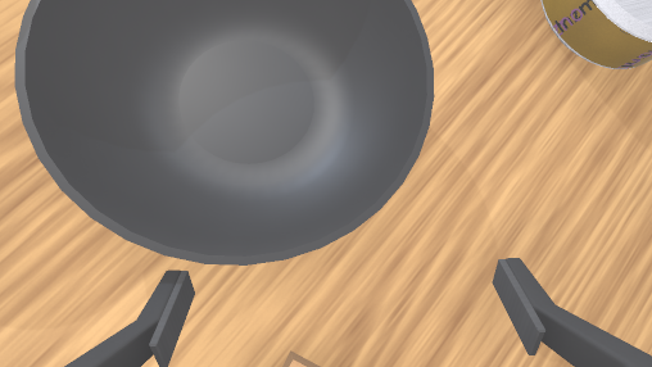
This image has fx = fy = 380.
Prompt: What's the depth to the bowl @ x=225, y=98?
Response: 6.9 inches.

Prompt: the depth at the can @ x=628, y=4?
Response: 7.3 inches.

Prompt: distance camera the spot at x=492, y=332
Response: 6.9 inches.

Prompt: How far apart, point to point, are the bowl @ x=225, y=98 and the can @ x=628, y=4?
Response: 7.9 inches.

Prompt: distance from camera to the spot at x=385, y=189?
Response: 5.6 inches.

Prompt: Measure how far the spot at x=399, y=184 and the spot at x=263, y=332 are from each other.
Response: 3.4 inches.

